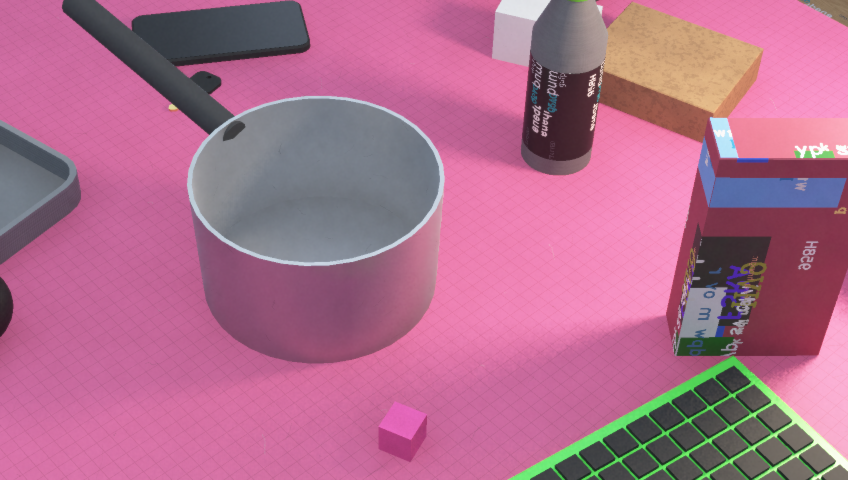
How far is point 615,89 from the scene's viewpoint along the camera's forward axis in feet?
3.65

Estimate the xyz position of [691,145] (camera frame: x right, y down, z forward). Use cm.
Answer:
(21.2, -7.5, 109.5)

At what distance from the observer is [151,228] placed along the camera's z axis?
1.01 metres

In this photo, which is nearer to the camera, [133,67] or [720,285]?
[720,285]

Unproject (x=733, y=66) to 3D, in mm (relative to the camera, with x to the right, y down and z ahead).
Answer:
(250, -140, 1116)

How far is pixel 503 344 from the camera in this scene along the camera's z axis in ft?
3.08

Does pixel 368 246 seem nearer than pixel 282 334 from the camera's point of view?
No

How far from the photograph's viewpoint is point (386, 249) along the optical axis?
866 mm

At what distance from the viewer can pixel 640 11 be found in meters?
1.17

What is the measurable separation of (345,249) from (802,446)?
344 millimetres

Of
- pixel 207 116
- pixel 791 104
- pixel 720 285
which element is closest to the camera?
pixel 720 285

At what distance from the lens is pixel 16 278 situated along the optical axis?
0.97 m

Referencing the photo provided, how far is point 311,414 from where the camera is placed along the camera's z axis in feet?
2.92

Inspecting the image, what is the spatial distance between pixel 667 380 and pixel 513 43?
1.178 feet

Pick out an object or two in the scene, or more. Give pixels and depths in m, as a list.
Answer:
- pot (301, 211): 1.023 m
- block (402, 431): 0.854 m

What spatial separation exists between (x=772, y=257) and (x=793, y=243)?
1.6cm

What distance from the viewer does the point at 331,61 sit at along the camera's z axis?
45.79 inches

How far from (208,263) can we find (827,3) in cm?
224.9
